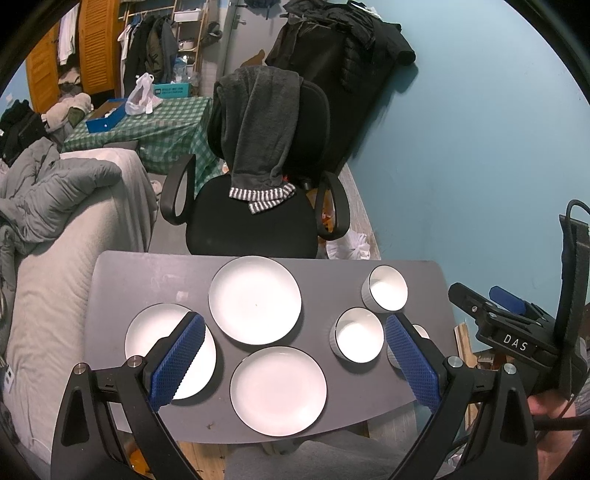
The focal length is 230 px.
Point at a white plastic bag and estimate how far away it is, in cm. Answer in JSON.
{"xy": [353, 245], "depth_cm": 100.3}
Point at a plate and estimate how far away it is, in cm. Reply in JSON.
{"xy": [277, 387], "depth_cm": 35.6}
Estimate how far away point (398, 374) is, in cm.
42.2
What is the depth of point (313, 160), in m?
0.82
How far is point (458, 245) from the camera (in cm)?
56.9
